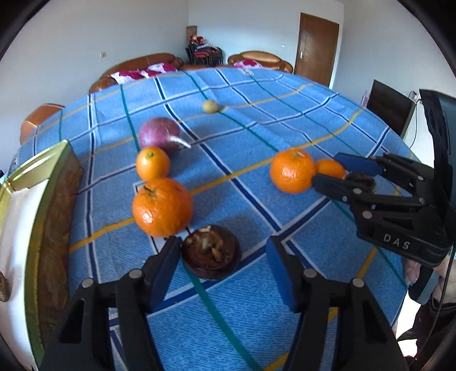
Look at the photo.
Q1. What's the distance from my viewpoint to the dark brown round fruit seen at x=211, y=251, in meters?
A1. It's 0.105 m away.

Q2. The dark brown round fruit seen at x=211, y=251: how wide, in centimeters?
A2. 3.8 cm, roughly.

